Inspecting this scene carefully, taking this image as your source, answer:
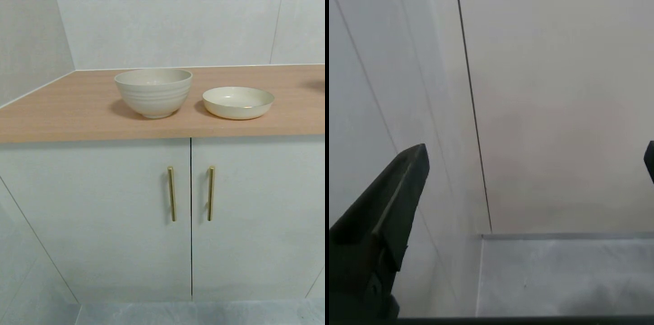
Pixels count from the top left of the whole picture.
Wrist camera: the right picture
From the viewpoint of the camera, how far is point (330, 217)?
0.569 ft

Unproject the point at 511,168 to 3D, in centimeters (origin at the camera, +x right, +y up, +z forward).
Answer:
(3.9, -1.2, 56.3)

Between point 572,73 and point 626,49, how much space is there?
0.261 feet

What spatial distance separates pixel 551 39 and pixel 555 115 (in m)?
0.124

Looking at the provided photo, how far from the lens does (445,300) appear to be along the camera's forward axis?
41.6cm

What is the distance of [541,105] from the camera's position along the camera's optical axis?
18.31 inches

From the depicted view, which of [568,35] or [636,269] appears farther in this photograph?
[636,269]

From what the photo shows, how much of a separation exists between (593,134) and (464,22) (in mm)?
273

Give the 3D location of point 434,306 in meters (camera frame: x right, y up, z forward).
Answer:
(-0.070, -0.178, 0.366)

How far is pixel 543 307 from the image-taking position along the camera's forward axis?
0.671m

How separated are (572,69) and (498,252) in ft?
1.702

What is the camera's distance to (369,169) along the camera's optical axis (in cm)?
21.7

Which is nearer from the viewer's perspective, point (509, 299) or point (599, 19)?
point (599, 19)

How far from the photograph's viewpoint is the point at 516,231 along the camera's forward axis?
28.31 inches

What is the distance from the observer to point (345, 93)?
0.623ft

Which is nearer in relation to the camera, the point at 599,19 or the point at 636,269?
the point at 599,19

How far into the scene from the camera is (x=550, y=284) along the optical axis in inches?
27.76
